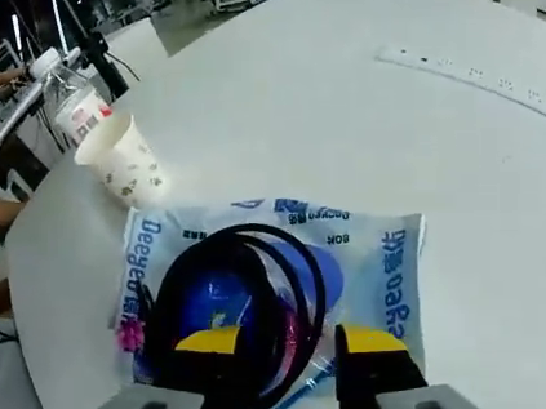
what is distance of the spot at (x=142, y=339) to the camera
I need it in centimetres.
15.7 centimetres
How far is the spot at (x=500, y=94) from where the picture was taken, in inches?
8.2 inches
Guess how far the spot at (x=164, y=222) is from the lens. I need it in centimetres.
20.1 centimetres
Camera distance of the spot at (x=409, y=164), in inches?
7.6 inches
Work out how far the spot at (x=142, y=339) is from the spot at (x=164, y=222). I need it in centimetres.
9.1 centimetres
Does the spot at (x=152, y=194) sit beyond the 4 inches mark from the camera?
Yes
